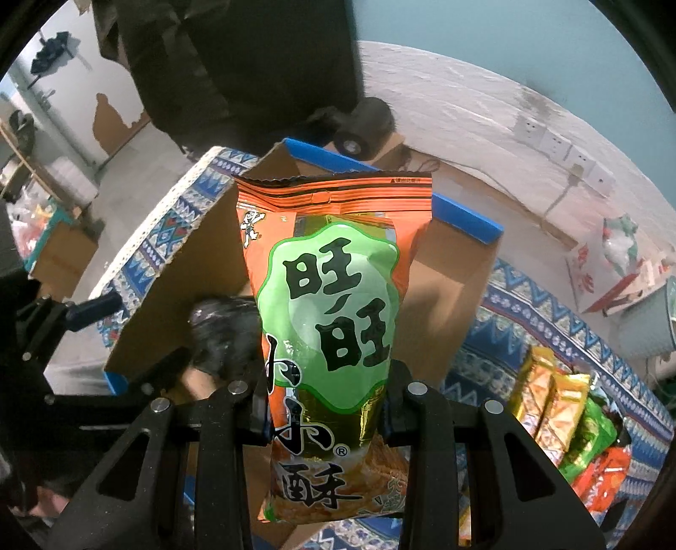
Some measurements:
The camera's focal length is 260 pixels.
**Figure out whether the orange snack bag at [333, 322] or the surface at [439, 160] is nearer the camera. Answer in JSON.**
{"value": "orange snack bag at [333, 322]"}

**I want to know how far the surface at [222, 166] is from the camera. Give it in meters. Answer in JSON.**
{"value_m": 0.404}

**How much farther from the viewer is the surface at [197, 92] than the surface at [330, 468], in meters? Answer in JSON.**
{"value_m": 0.332}

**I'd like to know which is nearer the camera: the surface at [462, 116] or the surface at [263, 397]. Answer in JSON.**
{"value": "surface at [263, 397]"}

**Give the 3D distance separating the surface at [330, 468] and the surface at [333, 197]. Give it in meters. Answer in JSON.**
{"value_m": 0.096}

